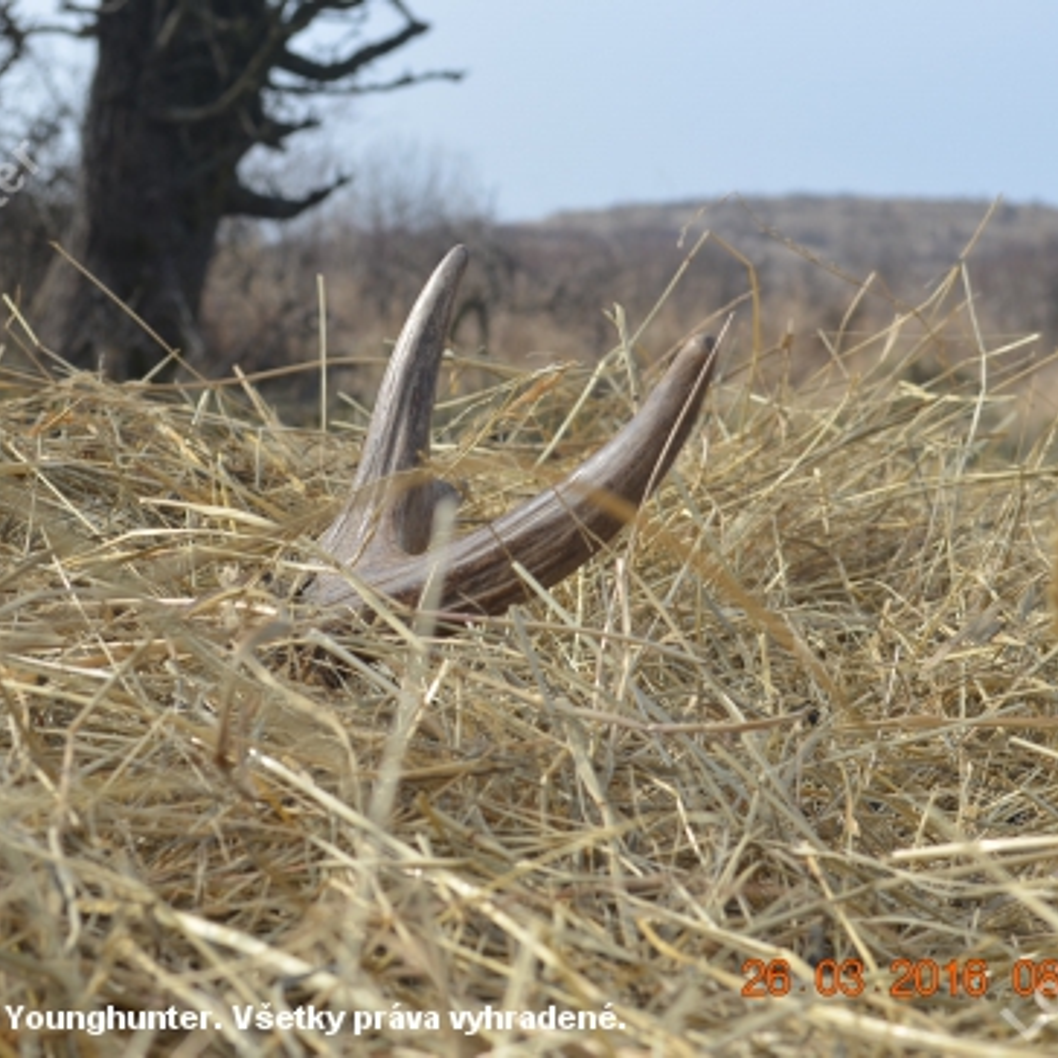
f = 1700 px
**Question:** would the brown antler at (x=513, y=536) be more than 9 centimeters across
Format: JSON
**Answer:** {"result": true}

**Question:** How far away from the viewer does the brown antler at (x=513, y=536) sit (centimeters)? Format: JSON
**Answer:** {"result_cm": 80.5}

